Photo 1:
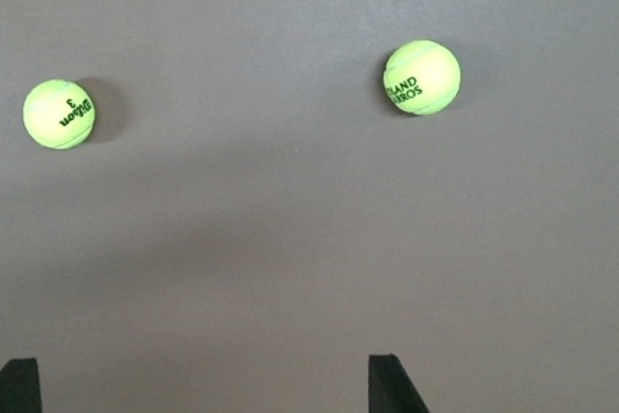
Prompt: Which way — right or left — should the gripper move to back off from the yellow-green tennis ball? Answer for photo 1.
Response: left

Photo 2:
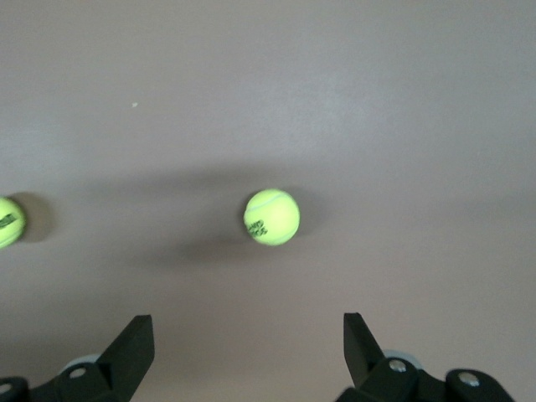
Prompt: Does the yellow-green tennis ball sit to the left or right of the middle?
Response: left

